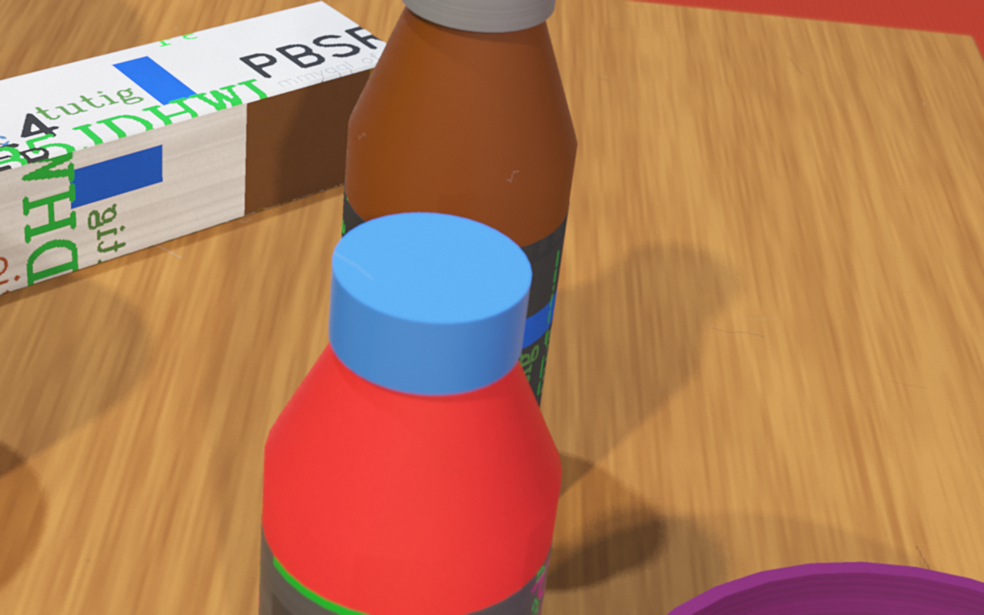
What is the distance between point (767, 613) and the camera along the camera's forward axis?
0.332 metres

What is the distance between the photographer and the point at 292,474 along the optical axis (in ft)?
0.883

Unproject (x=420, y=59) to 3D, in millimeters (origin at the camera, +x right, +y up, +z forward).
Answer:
(-13, 47, 328)

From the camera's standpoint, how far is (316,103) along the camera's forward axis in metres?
0.493

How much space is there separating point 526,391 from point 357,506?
0.033m

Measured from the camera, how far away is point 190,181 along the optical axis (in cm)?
47.6

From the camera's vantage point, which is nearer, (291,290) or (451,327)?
(451,327)

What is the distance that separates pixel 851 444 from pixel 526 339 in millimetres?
118

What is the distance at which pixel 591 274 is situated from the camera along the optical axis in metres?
0.491

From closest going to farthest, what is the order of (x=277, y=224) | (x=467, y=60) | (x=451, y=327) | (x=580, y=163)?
(x=451, y=327) < (x=467, y=60) < (x=277, y=224) < (x=580, y=163)

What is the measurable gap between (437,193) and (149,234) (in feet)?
0.548

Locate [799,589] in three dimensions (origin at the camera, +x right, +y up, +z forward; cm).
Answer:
(5.9, -5.4, 33.2)

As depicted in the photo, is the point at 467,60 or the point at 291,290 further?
the point at 291,290

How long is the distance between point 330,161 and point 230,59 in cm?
4.1

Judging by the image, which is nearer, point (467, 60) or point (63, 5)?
point (467, 60)

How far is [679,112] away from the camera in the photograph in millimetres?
577

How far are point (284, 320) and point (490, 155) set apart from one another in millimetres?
142

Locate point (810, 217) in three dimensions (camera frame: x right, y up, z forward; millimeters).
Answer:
(97, 27, 529)

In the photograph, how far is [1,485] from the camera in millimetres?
394

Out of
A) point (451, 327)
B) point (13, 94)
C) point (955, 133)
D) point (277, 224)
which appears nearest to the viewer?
point (451, 327)

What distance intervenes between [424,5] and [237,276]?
6.58 inches

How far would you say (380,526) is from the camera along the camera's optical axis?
0.262 meters

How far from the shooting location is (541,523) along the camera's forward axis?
27.4 cm
